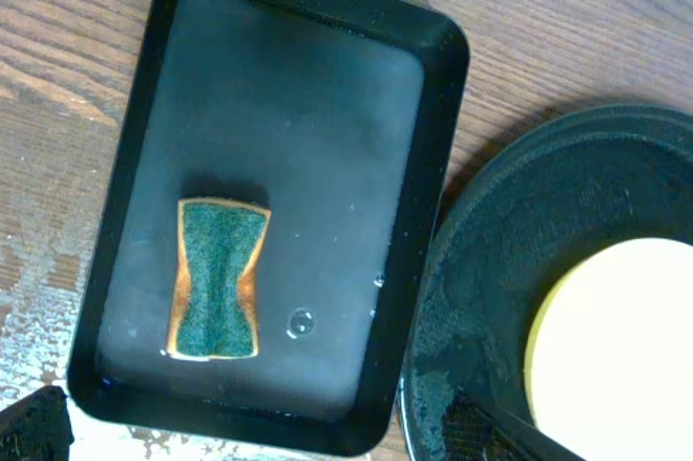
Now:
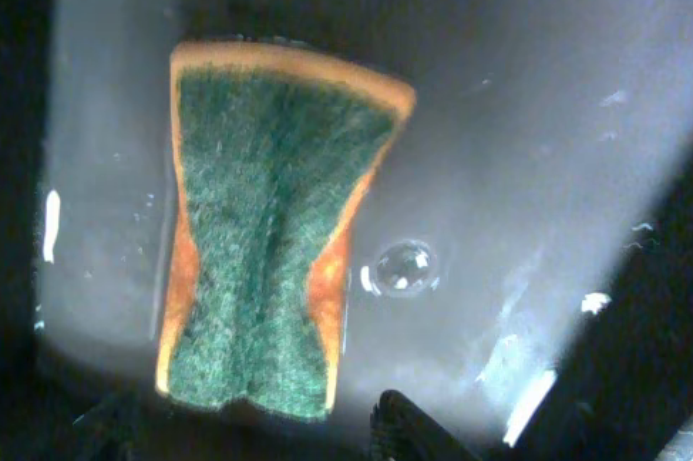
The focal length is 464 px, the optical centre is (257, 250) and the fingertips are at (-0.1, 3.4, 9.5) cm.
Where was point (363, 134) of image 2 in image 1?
[253, 223]
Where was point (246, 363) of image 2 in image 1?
[213, 336]
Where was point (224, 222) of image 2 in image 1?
[201, 261]
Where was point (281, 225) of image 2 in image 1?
[225, 262]
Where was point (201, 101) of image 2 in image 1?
[192, 213]
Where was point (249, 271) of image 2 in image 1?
[213, 282]
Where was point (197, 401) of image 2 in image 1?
[191, 355]
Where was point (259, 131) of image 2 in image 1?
[213, 224]
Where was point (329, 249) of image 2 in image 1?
[246, 275]
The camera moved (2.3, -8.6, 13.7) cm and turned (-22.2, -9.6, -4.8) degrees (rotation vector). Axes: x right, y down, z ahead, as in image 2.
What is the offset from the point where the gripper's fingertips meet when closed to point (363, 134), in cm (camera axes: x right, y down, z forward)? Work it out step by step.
In image 1: (253, 223)
Lens distortion: small
With the camera's turn undone = (253, 223) rotated by (22.2, 9.6, 4.8) degrees = (347, 30)
Parallax in y = 30 − 134 = -104 px
Pixels from centre = 30 − 250 = -220 px
Depth = (focal length × move down − pixels from centre × move ahead) ÷ parallax = (464 × (-8.6) − (-220) × 13.7) ÷ (-104) = (-3990.4 − (-3014)) ÷ (-104) = -976.4 ÷ (-104) = 9.4 cm
Right of the camera = (x − centre x) × depth ÷ focal length = (363 − 257) × 9.4 ÷ 464 = 2.1 cm
Down from the camera = (y − centre y) × depth ÷ focal length = (134 − 250) × 9.4 ÷ 464 = -2.4 cm
Offset = (right, down, depth) − fingertips = (2.1, -2.4, 9.4) − (-0.1, 3.4, 9.5) = (2.2, -5.8, -0.1) cm
Between the fingers? no
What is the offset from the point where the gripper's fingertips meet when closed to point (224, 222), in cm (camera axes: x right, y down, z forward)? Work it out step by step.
In image 1: (201, 261)
Lens distortion: small
With the camera's turn undone = (201, 261) rotated by (22.2, 9.6, 4.8) degrees = (286, 72)
Parallax in y = 72 − 222 = -150 px
Pixels from centre = 72 − 250 = -178 px
Depth = (focal length × move down − pixels from centre × move ahead) ÷ parallax = (464 × (-8.6) − (-178) × 13.7) ÷ (-150) = (-3990.4 − (-2438.6)) ÷ (-150) = -1551.8 ÷ (-150) = 10.3 cm
Right of the camera = (x − centre x) × depth ÷ focal length = (224 − 257) × 10.3 ÷ 464 = -0.7 cm
Down from the camera = (y − centre y) × depth ÷ focal length = (222 − 250) × 10.3 ÷ 464 = -0.6 cm
Offset = (right, down, depth) − fingertips = (-0.7, -0.6, 10.3) − (-0.1, 3.4, 9.5) = (-0.6, -4.0, 0.8) cm
Between the fingers? no
